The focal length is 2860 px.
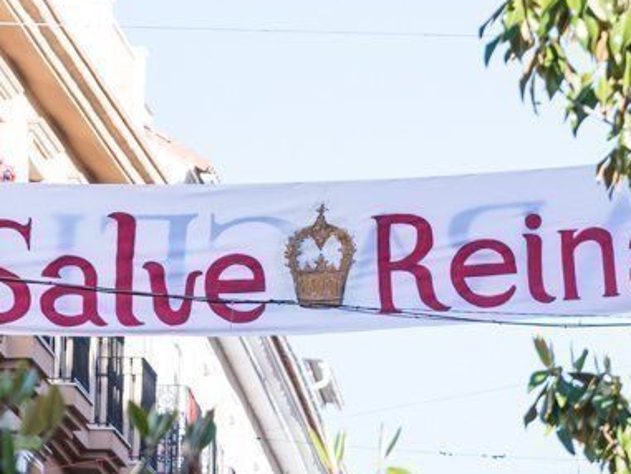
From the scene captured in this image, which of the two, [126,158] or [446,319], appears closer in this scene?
[446,319]

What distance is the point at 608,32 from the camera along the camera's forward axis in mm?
11508

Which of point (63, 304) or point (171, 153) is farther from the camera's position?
point (171, 153)

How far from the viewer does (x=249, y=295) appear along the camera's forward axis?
1465 cm

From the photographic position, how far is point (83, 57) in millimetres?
37871

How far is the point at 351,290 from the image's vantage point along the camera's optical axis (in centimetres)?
1430

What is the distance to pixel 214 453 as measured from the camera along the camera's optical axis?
4213 cm

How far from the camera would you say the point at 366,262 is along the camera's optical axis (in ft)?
47.4

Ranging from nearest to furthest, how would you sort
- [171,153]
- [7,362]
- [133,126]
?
[7,362], [133,126], [171,153]

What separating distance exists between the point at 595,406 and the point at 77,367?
84.8ft

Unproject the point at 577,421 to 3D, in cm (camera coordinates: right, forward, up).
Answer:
(112, 1227, -79)

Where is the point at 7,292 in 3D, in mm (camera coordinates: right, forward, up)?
(-1557, 14464, -280)

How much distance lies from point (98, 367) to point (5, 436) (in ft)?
110

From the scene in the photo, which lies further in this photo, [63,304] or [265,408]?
[265,408]

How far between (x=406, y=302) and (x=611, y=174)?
2.82 m

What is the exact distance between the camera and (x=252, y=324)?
14377mm

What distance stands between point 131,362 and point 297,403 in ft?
79.4

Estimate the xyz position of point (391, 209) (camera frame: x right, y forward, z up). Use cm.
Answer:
(39, 1459, 14)

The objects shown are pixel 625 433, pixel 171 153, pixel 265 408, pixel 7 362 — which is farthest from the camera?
pixel 265 408

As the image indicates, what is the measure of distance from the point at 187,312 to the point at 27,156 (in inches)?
880

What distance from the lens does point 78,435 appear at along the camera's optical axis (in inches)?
1474

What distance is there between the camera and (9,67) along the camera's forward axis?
36223 millimetres

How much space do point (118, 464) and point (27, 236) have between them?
25572 mm
